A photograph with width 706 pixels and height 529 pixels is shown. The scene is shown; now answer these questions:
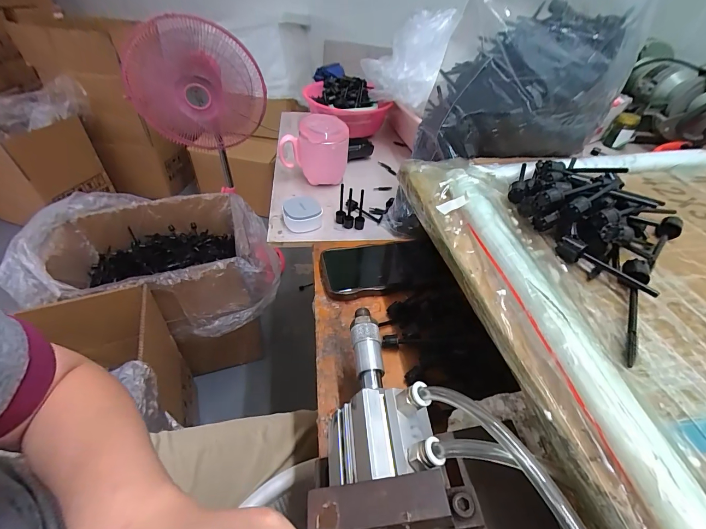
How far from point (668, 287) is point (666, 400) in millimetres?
99

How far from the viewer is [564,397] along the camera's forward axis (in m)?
0.164

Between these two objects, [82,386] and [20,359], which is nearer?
[20,359]

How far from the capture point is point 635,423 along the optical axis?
0.143 metres

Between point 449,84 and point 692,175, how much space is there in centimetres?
28.3

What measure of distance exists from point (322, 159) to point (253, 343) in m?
0.766

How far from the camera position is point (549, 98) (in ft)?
1.069

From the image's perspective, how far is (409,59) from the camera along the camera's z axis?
0.577 metres

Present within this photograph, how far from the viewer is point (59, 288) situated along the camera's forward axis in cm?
67.6

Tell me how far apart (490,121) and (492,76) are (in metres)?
0.047

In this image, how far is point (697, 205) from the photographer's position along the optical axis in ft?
1.026

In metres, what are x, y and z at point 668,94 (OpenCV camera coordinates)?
(0.685, -0.368, 0.717)

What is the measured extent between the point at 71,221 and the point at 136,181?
840 millimetres

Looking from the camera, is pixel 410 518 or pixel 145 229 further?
pixel 145 229

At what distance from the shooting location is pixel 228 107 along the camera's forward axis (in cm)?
99.3

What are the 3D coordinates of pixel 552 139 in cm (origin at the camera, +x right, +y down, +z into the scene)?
(21.8, -13.7, 36.0)

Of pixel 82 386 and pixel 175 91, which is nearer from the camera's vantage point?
pixel 82 386

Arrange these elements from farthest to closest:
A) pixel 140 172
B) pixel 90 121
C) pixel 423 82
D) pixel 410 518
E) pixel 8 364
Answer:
pixel 140 172 → pixel 90 121 → pixel 423 82 → pixel 8 364 → pixel 410 518

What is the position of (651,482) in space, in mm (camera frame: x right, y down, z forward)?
(117, 86, 129)

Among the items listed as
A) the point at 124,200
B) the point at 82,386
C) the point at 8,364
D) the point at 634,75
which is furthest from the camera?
the point at 124,200

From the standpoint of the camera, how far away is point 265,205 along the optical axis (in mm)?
1703

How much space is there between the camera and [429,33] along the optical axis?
54.7cm

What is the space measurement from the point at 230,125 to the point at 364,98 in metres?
0.613
